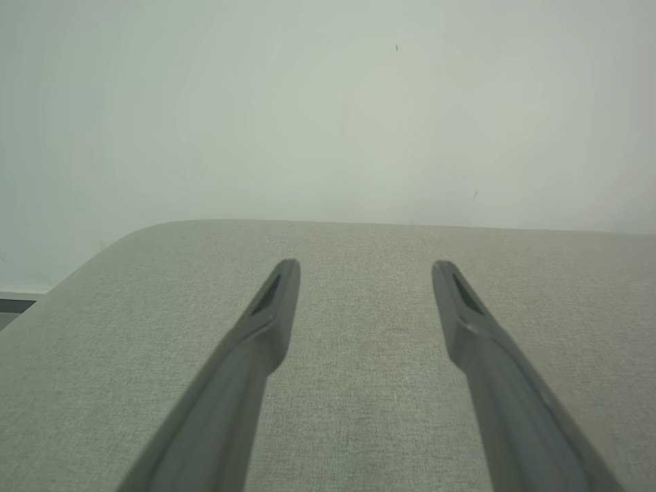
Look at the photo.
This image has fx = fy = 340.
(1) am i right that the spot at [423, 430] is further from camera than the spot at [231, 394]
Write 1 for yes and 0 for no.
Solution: 1
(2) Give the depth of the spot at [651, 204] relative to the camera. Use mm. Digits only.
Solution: 630
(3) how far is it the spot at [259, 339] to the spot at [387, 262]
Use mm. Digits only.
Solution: 303
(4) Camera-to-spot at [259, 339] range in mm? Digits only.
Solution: 81
